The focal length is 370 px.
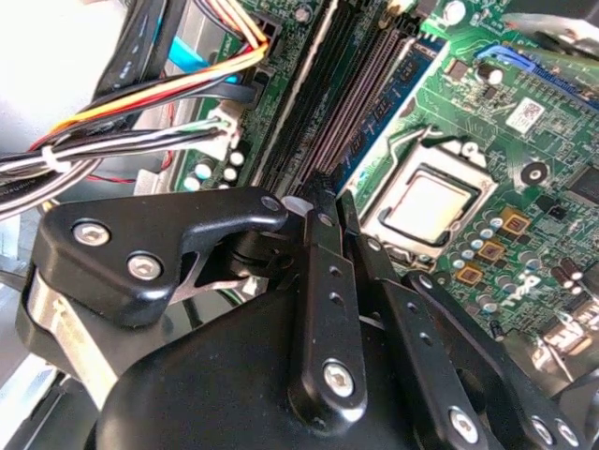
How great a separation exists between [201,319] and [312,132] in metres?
0.158

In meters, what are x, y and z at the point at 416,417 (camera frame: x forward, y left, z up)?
(0.071, -0.023, -0.038)

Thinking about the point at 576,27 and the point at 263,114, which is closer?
the point at 576,27

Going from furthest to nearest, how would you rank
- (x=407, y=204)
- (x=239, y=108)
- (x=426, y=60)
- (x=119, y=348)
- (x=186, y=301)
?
(x=186, y=301), (x=407, y=204), (x=239, y=108), (x=426, y=60), (x=119, y=348)

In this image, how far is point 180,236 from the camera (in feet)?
0.279

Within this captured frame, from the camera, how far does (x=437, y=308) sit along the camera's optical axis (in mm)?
110

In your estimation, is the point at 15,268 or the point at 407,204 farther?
the point at 407,204

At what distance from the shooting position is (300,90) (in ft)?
0.501

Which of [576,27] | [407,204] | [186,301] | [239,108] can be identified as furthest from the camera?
[186,301]

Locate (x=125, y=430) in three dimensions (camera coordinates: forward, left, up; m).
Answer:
(0.051, 0.024, -0.029)

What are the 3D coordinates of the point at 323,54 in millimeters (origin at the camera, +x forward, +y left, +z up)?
(146, -10, 66)

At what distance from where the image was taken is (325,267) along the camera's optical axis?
0.097 m

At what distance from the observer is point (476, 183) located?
0.176 metres

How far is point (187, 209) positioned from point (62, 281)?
0.033m

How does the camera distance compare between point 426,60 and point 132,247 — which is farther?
point 426,60

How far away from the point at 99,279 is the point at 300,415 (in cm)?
4.3

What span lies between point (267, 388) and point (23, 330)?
0.189 feet

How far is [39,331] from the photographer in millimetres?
79

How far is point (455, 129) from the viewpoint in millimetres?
167

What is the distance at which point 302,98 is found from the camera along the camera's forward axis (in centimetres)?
15.6

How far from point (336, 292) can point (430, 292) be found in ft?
0.139

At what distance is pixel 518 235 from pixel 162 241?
7.34 inches

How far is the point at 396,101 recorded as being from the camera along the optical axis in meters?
0.143
